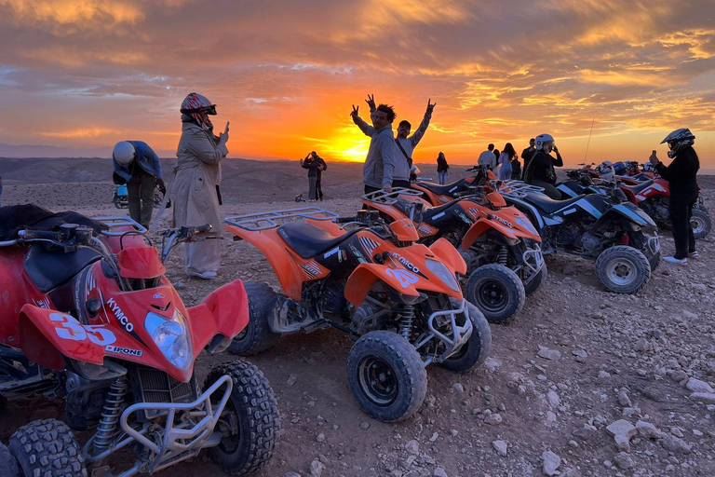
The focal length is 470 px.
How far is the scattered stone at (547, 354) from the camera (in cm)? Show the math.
Endpoints: (538, 351), (561, 357)
Actual size ~ 22.0 cm
Size in the image = sqrt((561 - 538)**2 + (357 - 351)**2) = 24 px
Distance = focal length * actual size / size in the image = 470 * 22.0 / 24 = 430.8 cm
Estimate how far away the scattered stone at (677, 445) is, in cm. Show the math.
Endpoints: (661, 439), (690, 451)
Actual size ~ 20.5 cm
Size in the image = sqrt((690 - 661)**2 + (451 - 439)**2) = 31 px
Distance = focal length * actual size / size in the image = 470 * 20.5 / 31 = 310.8 cm
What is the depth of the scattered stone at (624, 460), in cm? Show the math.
Endpoints: (614, 462), (635, 462)
Actual size ~ 13.0 cm
Size in the image = 635 - 614 = 21 px
Distance = focal length * actual size / size in the image = 470 * 13.0 / 21 = 291.0 cm
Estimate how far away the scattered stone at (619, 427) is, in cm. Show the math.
Endpoints: (605, 427), (635, 428)
Actual size ~ 20.3 cm
Size in the image = sqrt((635 - 605)**2 + (428 - 427)**2) = 30 px
Distance = focal length * actual size / size in the image = 470 * 20.3 / 30 = 318.0 cm
